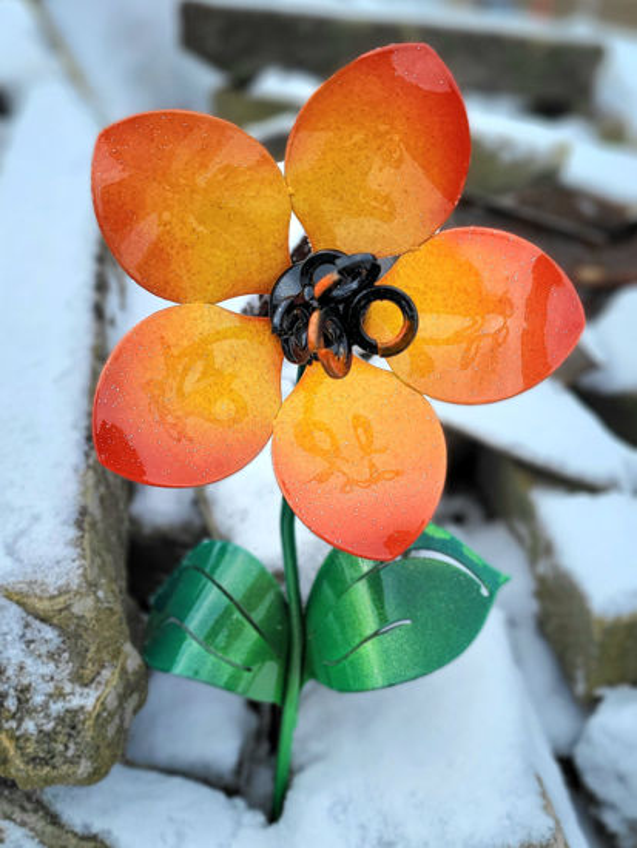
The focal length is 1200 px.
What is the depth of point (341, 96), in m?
0.622
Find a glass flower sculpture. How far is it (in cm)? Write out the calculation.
Position in the image: (321, 327)
Edges: (278, 802), (327, 80)
Apparent size = √((327 - 278)² + (802 - 80)²) = 724 px
Actual size ≈ 38.8 cm
Distance from the camera = focal length × actual size / apparent size = 1200 × 38.8 / 724 = 64.3 cm
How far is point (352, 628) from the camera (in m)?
0.730
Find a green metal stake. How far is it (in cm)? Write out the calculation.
Position in the image: (293, 659)
Edges: (275, 819), (284, 498)
Apparent size = √((284 - 275)² + (819 - 498)²) = 321 px
Actual size ≈ 20.2 cm
Distance from the camera = focal length × actual size / apparent size = 1200 × 20.2 / 321 = 75.5 cm
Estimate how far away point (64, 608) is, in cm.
68.3
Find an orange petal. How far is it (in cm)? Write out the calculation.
Position in the image: (481, 316)
Edges: (366, 323), (582, 310)
Apparent size = √((582 - 366)² + (323 - 310)²) = 216 px
Actual size ≈ 11.9 cm
Distance from the camera = focal length × actual size / apparent size = 1200 × 11.9 / 216 = 66.1 cm
